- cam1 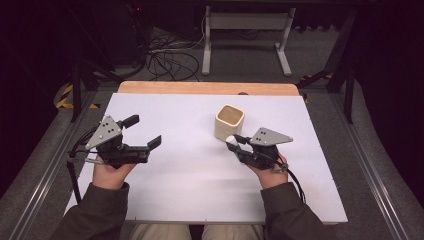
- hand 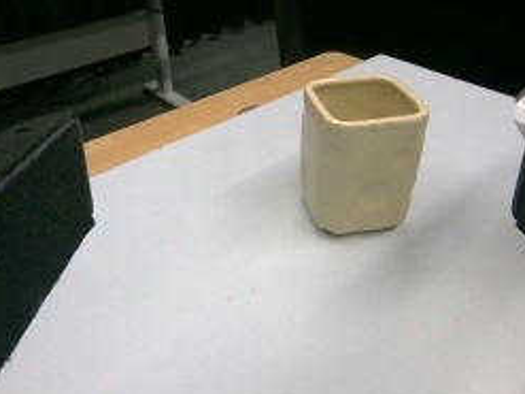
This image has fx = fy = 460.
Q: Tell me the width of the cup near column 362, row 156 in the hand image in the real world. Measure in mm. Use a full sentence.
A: Side to side, the width of the cup near column 362, row 156 in the hand image is about 95 mm.
